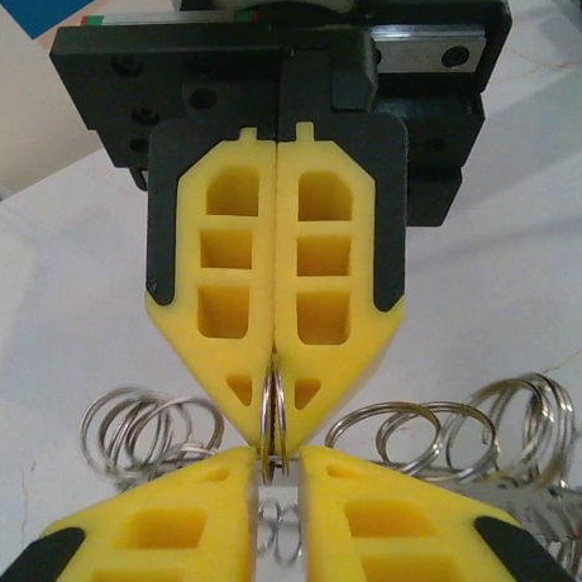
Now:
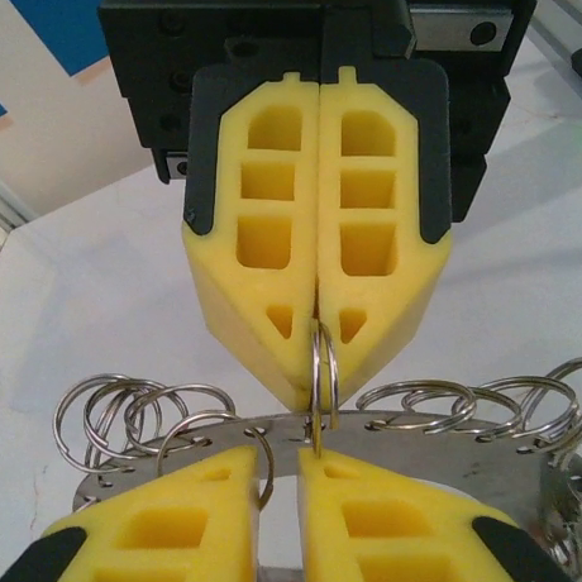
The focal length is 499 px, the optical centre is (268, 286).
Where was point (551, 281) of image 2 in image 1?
[565, 249]
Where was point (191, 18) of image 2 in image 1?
moved
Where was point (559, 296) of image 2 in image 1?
[576, 265]
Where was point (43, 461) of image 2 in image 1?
[32, 457]
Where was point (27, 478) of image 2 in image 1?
[16, 476]
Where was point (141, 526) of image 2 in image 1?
on the gripper
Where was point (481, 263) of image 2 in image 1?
[489, 231]
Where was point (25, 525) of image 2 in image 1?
[17, 526]
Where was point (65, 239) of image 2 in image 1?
[40, 218]
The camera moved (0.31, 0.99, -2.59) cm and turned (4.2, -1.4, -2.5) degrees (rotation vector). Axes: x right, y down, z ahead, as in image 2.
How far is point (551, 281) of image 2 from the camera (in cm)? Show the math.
In image 1: (565, 249)
Lens distortion: small
With the camera's turn undone = (565, 249) rotated by (-4.2, 1.4, 2.5) degrees = (582, 299)
Disparity in x = 582 - 551 = 31 px
Pixels from centre = 582 - 268 = 314 px
Depth = (focal length * move right - pixels from centre * move ahead) / disparity = (499 * 0.31 - 314 * (-2.59)) / 31 = (154.69 - (-813.26)) / 31 = 967.95 / 31 = 31.2 cm
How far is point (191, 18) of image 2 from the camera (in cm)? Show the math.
In image 1: it moved, so can't triangulate
Depth by eye ≈ 11.4 cm
